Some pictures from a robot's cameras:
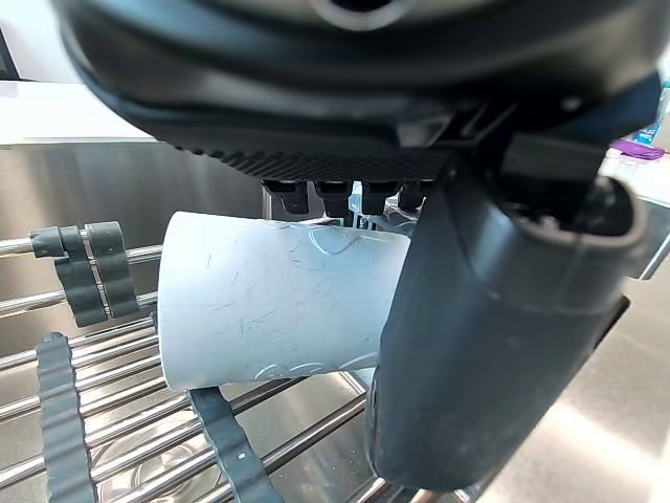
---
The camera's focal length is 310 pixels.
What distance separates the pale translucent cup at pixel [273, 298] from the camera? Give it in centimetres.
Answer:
~9.0 centimeters
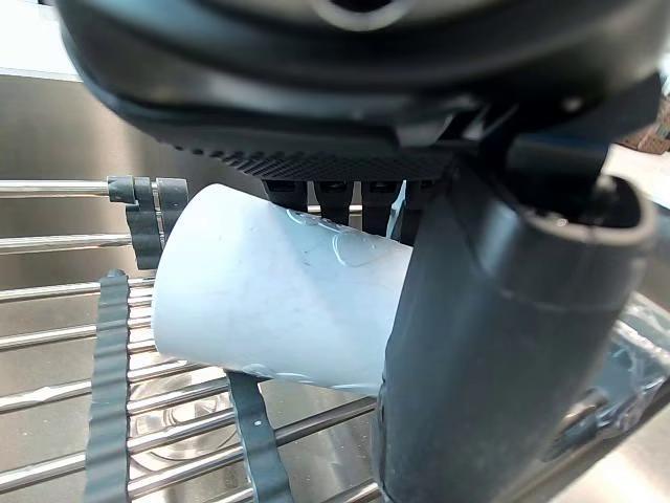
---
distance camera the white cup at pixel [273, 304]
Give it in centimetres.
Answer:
~8.7 centimeters
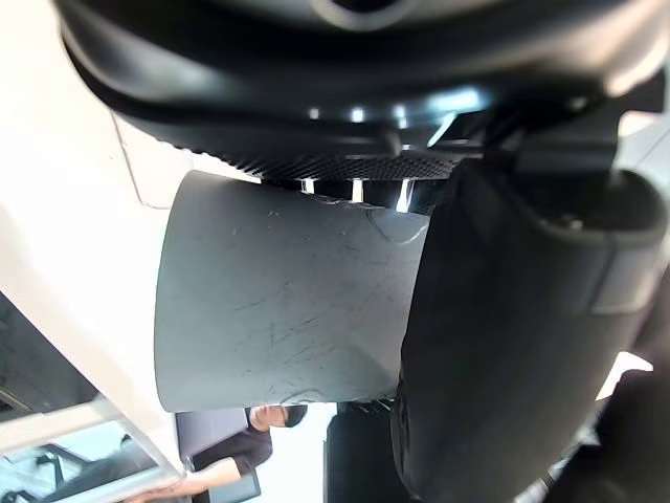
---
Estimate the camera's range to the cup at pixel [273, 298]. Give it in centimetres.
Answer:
~8.1 centimeters
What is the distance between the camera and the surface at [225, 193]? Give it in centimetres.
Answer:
~8.4 centimeters
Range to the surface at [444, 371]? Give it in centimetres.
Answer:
~6.1 centimeters
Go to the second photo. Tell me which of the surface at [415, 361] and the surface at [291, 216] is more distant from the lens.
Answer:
The surface at [291, 216]
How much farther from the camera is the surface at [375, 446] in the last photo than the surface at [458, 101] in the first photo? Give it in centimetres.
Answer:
4.1 centimeters
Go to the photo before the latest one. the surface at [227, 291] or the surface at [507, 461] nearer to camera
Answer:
The surface at [507, 461]
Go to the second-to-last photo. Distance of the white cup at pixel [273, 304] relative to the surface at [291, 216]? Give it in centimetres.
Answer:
~2.8 centimeters
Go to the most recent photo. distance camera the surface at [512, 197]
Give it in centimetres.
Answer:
~4.5 centimeters
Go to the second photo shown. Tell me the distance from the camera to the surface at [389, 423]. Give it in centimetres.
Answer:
~8.0 centimeters
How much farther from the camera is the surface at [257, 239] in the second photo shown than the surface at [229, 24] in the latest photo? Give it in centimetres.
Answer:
4.7 centimeters
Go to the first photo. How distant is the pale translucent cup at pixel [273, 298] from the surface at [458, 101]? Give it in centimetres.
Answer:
~6.7 centimeters
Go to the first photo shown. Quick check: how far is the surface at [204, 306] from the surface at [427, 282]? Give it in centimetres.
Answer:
~6.4 centimeters
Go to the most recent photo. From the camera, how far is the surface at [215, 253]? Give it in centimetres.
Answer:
~8.0 centimeters
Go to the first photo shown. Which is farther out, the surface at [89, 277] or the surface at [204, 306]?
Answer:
The surface at [89, 277]
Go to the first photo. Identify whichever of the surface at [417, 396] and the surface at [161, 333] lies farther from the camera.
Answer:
The surface at [161, 333]
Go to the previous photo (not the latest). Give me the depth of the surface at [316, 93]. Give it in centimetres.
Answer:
~4.5 centimeters
